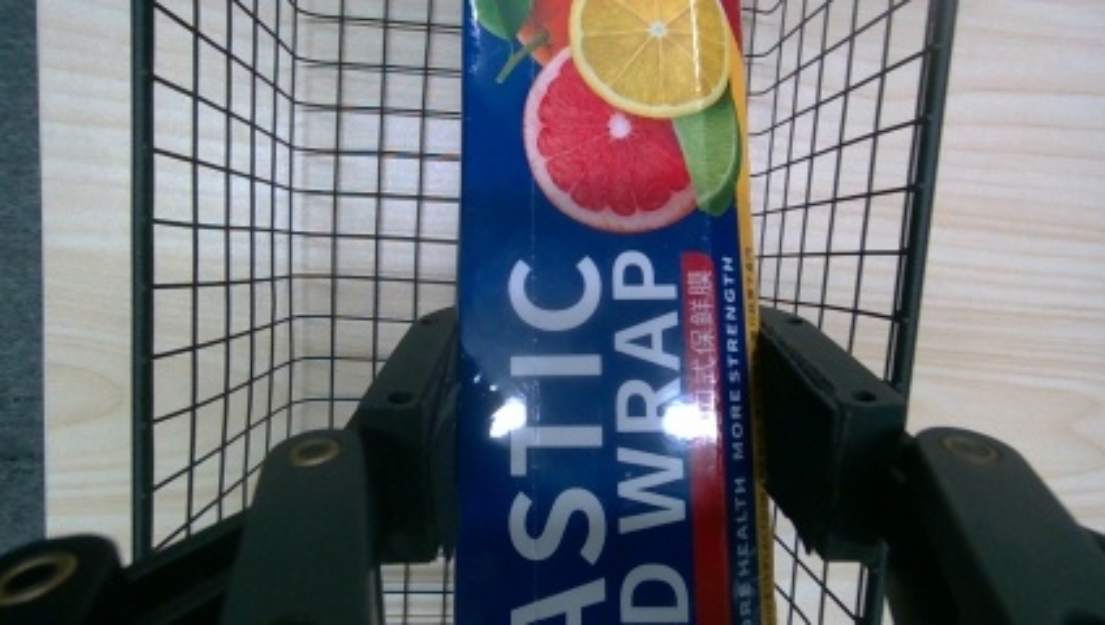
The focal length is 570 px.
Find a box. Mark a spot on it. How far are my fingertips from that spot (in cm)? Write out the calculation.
Where the fingertips would meet: pixel (601, 350), depth ≈ 11.4 cm
Box: pixel (616, 535), depth ≈ 6.8 cm
Ahead = object depth − fingertip depth = 6.8 − 11.4 = -4.6 cm
Right of the fingertips ≈ -0.2 cm
Down from the fingertips ≈ 1.9 cm
Distance = √(ahead² + right² + down²) = √((-4.6)² + (-0.2)² + 1.9²) = 5.0 cm
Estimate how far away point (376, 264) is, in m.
0.18
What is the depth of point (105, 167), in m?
0.17
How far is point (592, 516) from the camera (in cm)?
6.8
